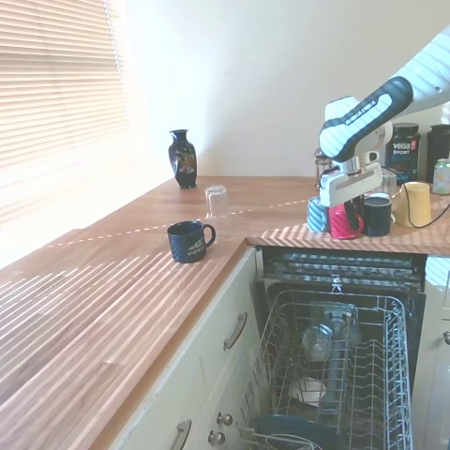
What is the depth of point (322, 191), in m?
0.95
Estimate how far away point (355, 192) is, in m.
0.99
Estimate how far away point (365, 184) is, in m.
1.00
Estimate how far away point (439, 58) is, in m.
0.60
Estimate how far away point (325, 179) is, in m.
0.94
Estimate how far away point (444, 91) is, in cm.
63.7
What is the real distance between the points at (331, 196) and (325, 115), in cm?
20.0
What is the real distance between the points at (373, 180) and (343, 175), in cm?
11.1
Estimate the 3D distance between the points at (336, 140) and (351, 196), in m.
0.23
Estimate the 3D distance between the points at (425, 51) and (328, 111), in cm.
29.7
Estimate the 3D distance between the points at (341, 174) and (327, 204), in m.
0.09
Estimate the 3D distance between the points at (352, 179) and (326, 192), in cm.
9.3
